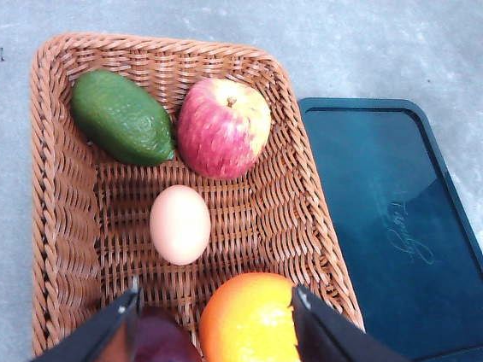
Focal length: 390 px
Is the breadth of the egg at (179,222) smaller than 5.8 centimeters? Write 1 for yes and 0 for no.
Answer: 1
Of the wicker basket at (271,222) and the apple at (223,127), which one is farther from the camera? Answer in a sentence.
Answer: In this photo, of the apple at (223,127) and the wicker basket at (271,222), the more distant one is the wicker basket.
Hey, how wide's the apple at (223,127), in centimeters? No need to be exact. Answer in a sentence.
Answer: The real width of the apple at (223,127) is roughly 7 centimeters.
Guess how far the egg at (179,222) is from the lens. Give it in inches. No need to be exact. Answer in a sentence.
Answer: Measured from the camera, the egg at (179,222) is 10 inches away.
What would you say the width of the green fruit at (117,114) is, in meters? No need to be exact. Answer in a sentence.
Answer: Side to side, the width of the green fruit at (117,114) is about 0.05 meters.
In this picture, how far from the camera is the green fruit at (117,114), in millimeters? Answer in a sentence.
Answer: From the viewpoint of this photo, the green fruit at (117,114) is 270 millimeters away.
